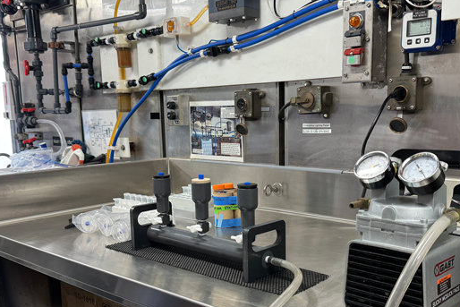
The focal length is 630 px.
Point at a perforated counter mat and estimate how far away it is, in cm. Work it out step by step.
Location: (217, 268)
Opposite edges: (107, 246), (324, 280)
Apparent size = √((324 - 107)² + (280 - 246)²) = 220 px
Real size ≈ 43.7 cm
Distance from the camera = focal length × real size / apparent size = 630 × 43.7 / 220 = 125.1 cm
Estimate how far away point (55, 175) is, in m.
1.73
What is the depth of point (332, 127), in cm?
182.7
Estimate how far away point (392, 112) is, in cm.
170.4
